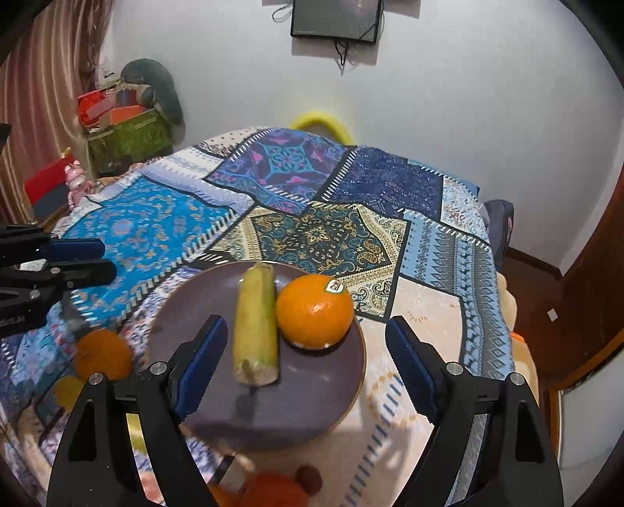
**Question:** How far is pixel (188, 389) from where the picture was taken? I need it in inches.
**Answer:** I'd say 2.5 inches.

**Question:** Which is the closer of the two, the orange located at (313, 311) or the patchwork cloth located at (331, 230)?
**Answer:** I'd say the orange.

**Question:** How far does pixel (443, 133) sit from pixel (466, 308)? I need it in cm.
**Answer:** About 109.0 centimeters.

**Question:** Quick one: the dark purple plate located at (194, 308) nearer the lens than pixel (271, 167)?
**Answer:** yes

